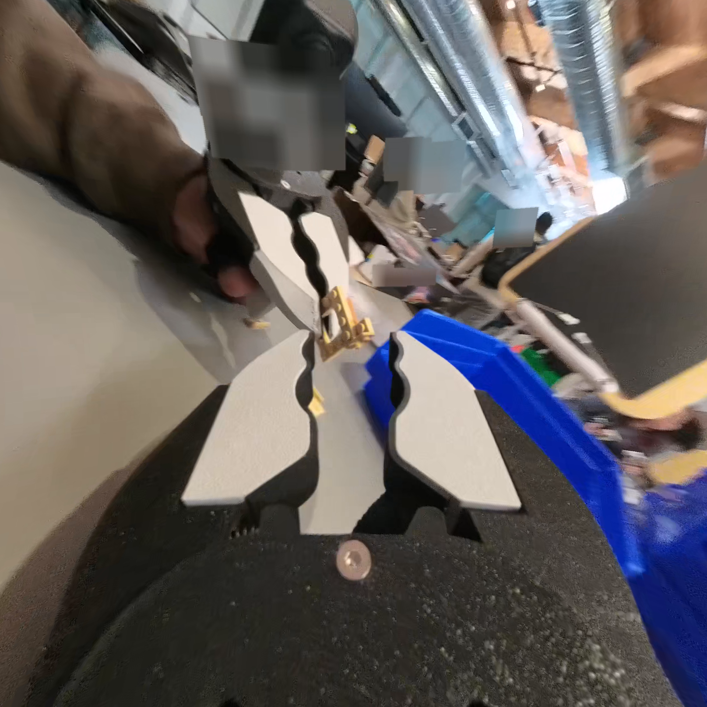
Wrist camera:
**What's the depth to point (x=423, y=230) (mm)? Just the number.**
2990

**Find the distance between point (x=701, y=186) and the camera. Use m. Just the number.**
0.524

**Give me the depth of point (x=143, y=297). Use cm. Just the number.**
20.6

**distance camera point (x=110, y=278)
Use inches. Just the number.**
7.8

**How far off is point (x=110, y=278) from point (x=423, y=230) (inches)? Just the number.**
124.2

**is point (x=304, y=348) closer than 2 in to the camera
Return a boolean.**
false

